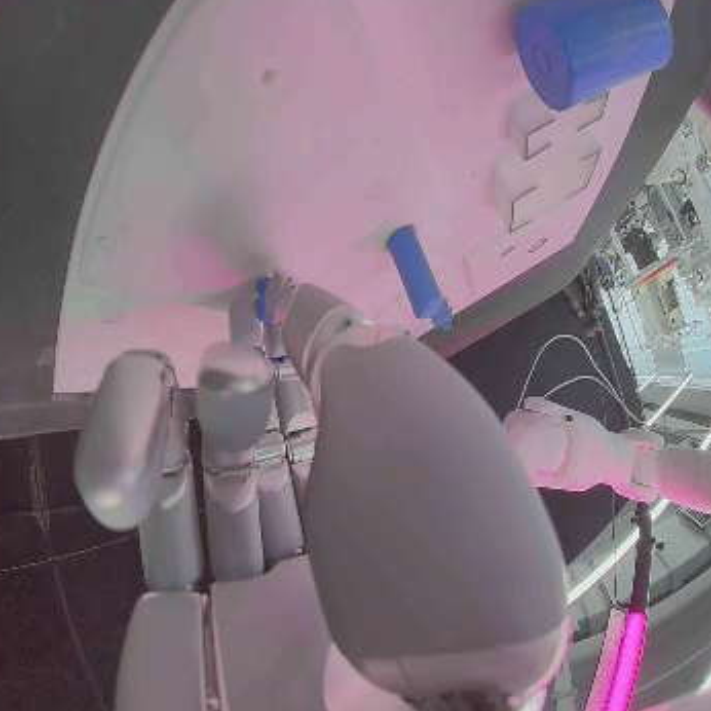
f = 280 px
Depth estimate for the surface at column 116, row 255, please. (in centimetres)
8.8
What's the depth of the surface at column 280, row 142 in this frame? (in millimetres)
88
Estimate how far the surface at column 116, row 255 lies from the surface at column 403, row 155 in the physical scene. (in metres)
0.129
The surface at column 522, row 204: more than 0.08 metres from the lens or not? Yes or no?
yes
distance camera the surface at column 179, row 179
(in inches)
3.2
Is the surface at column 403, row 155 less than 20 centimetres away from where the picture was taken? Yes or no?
yes
